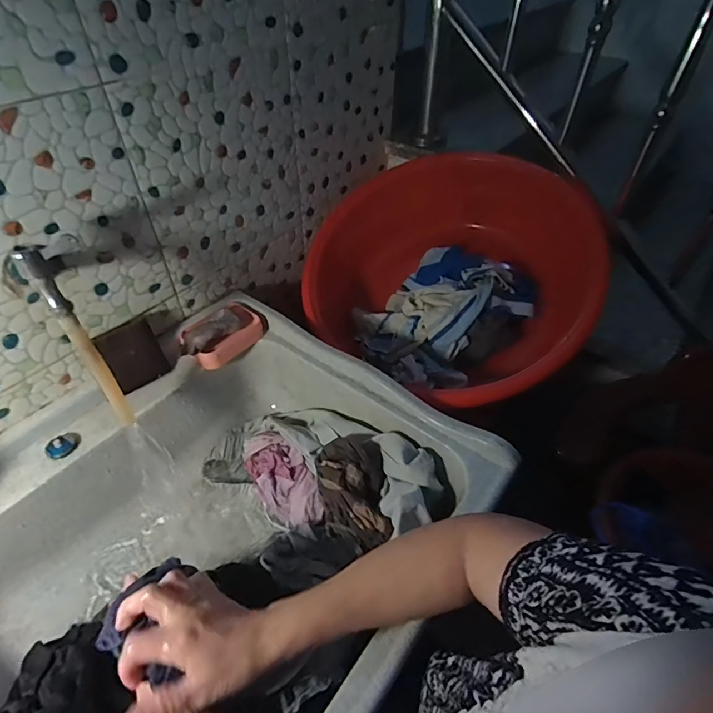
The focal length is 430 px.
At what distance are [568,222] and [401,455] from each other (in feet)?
1.625

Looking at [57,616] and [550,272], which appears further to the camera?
[550,272]

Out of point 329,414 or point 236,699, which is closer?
point 236,699

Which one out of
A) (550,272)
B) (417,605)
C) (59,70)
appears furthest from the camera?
(550,272)

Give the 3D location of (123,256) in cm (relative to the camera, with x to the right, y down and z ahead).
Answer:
(-33.0, -14.2, 61.2)

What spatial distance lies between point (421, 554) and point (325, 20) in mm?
798

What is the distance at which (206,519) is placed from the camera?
71.3cm

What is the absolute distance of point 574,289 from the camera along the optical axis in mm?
777

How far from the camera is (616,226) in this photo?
2.559 feet

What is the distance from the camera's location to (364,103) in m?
0.864

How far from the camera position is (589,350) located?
92.0 cm

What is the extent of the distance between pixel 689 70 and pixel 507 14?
12.12 inches

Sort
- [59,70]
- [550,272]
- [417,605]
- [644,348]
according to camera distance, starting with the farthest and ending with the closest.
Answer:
[644,348]
[550,272]
[59,70]
[417,605]

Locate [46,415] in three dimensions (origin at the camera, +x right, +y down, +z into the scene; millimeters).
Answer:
(-436, 83, 609)

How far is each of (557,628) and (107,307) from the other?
64.6 centimetres

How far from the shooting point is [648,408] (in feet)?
3.013

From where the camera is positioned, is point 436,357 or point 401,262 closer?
point 436,357

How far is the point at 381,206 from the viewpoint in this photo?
1.052 meters

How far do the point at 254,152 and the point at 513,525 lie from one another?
25.94 inches

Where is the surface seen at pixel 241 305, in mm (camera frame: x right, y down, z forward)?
(-208, -93, 780)

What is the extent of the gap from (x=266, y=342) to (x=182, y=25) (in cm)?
44.8

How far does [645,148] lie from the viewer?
77.6 cm

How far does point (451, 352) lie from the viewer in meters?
0.814
